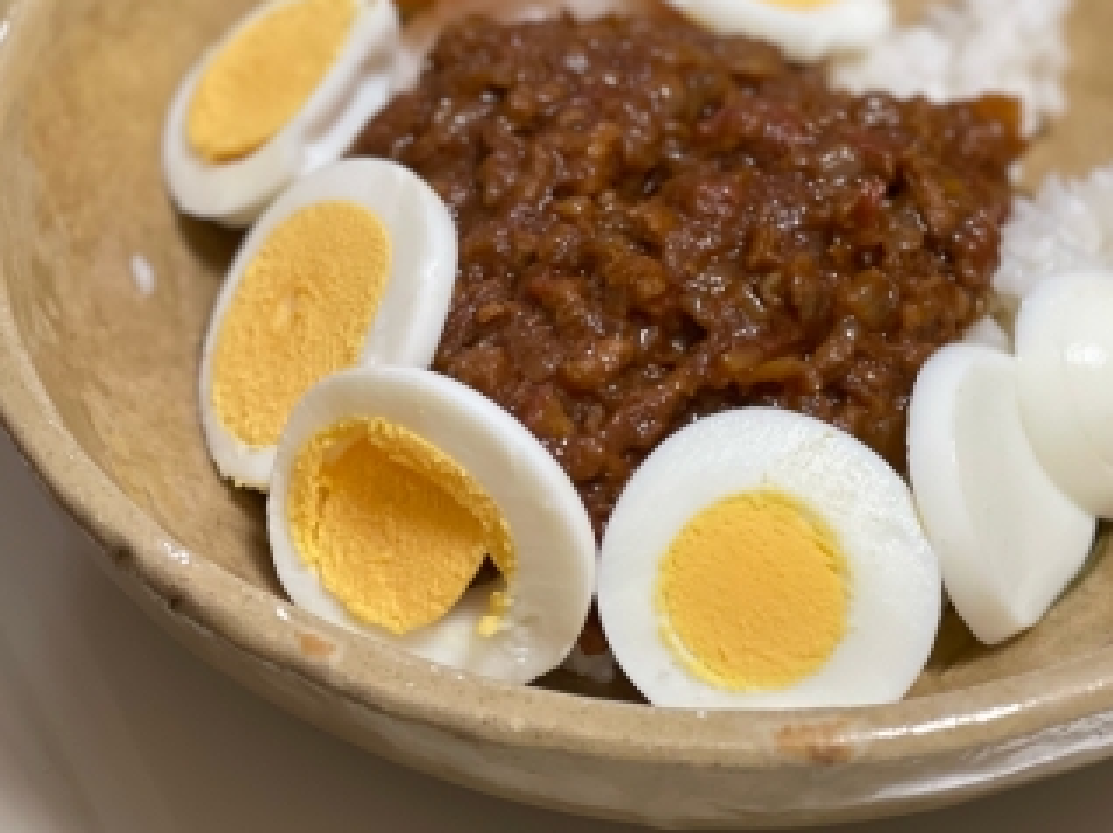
Query: How much does the yellow egg yolk at (299,316) measure along its longest side in mm? Reply in plain English.
Result: At its longest, the yellow egg yolk at (299,316) measures roughly 38 millimetres.
Query: Please work out how wide the minced meat curry sauce is. In mm, please. Reply in plain English.
Result: The breadth of the minced meat curry sauce is about 96 millimetres.
Query: Let's figure out how wide the sliced egg piece at (768,568) is. In mm, please. Reply in plain English.
Result: A grasp on the sliced egg piece at (768,568) requires a jaw opening of about 46 millimetres.
